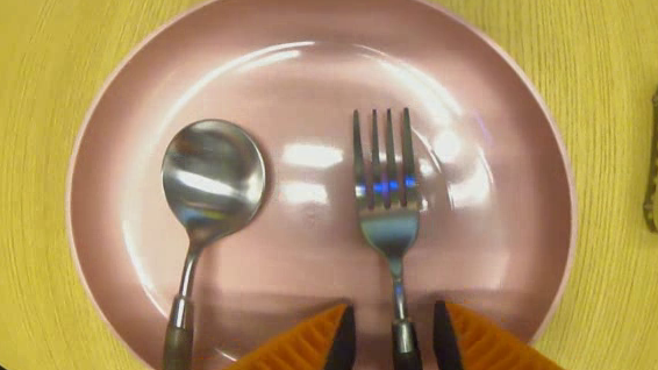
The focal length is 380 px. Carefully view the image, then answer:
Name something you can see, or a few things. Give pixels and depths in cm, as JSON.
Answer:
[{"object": "fork", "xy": [392, 239], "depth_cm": 14.5}, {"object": "pink plate", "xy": [134, 76], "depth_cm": 13.8}, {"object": "spoon", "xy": [204, 204], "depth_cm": 14.9}]

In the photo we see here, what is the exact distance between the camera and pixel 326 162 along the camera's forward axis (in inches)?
6.12

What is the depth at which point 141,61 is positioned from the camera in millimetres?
135

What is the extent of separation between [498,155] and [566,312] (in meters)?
0.104

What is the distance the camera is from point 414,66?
14.8 cm

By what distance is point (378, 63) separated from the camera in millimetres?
150

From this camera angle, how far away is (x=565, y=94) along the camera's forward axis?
159 millimetres

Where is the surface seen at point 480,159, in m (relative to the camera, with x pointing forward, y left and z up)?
(0.149, -0.063, 0.012)

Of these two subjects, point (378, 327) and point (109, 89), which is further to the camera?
point (378, 327)

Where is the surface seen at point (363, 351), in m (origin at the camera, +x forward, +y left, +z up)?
(0.153, -0.012, -0.085)

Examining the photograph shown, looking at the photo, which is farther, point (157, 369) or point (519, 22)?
point (519, 22)

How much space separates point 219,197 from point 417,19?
0.113 m

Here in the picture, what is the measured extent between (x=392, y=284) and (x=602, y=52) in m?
0.180

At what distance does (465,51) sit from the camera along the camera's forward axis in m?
0.136

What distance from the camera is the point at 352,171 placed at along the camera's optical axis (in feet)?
0.506

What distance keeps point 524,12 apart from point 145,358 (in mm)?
264

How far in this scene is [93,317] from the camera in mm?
162
